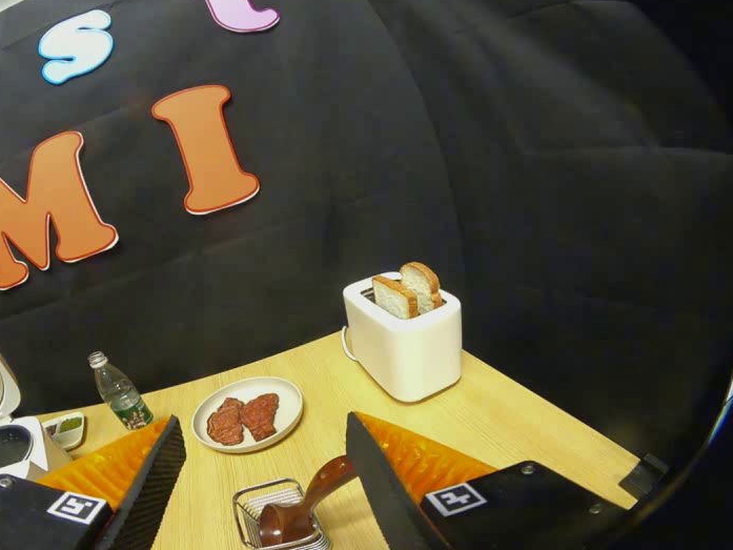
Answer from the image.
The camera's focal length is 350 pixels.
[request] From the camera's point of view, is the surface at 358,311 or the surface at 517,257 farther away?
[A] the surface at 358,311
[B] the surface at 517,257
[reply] B
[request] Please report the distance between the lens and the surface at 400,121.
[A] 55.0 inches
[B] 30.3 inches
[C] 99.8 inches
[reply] B
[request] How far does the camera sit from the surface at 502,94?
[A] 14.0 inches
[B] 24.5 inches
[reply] B
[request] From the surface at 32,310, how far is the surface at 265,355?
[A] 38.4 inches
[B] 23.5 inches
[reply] B
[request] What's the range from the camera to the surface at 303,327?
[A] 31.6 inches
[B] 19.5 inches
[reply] A
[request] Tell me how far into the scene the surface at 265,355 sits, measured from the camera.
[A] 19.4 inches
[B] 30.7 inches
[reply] B
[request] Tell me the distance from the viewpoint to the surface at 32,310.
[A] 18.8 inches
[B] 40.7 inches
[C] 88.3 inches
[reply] A
